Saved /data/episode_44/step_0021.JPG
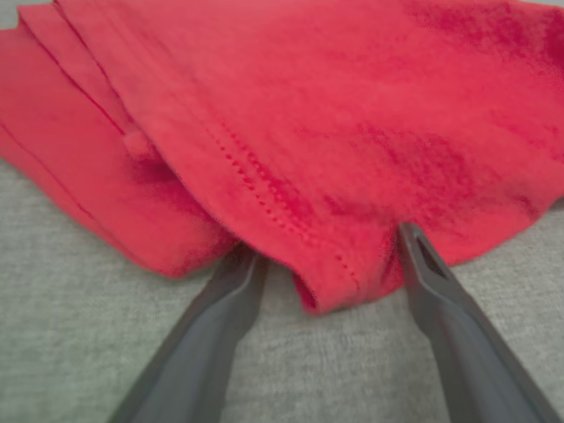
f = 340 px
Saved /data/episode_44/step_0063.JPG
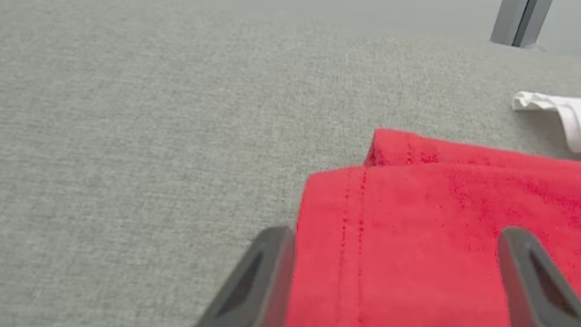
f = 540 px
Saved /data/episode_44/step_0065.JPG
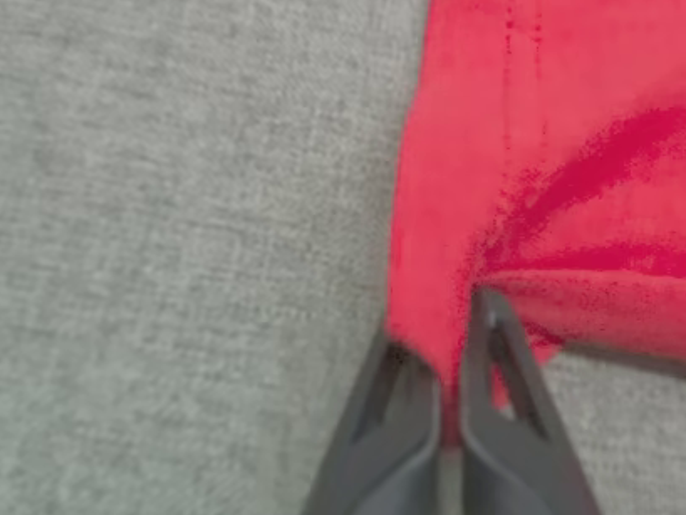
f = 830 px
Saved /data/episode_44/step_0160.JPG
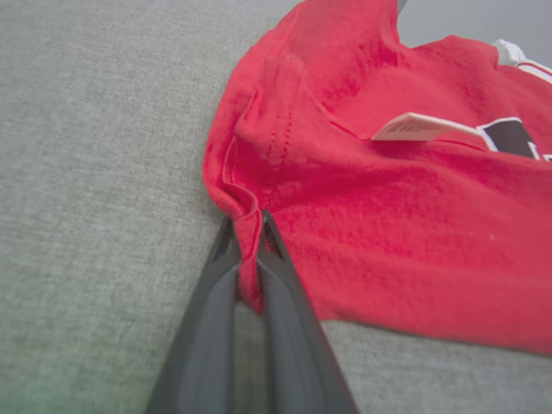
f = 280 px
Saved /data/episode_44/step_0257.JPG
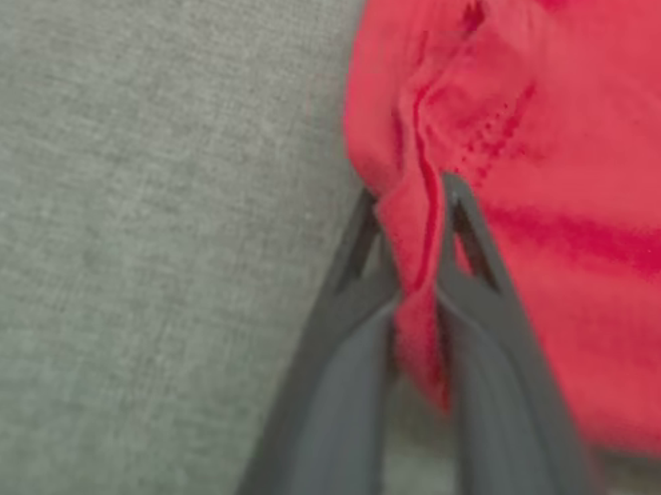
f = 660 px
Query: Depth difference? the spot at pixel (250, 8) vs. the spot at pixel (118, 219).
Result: 2.8 cm
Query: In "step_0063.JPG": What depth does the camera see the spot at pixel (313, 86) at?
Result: 26.9 cm
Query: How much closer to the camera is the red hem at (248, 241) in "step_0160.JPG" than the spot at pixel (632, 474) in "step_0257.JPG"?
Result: 3.2 cm
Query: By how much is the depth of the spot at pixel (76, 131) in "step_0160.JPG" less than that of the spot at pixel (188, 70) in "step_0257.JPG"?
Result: 4.5 cm
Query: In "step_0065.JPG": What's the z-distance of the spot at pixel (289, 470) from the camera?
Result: 9.7 cm
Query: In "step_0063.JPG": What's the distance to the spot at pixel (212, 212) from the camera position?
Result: 19.3 cm
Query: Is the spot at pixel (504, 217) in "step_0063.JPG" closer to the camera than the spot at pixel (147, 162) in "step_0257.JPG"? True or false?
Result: false
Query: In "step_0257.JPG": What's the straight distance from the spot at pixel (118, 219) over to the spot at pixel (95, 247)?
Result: 0.6 cm
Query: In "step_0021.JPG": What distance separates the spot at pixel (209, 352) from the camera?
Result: 6.8 cm
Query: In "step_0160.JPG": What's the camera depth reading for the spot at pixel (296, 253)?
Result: 9.2 cm
